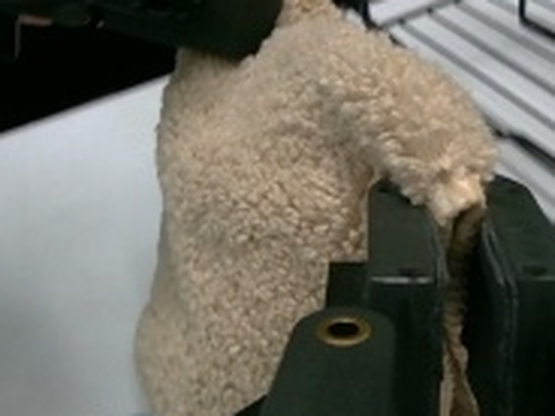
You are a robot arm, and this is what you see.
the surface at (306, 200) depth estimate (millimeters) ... 121
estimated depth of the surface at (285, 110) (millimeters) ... 130
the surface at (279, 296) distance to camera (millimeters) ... 128
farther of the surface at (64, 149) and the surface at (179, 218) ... surface at (64, 149)
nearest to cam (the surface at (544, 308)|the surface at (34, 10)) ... surface at (544, 308)
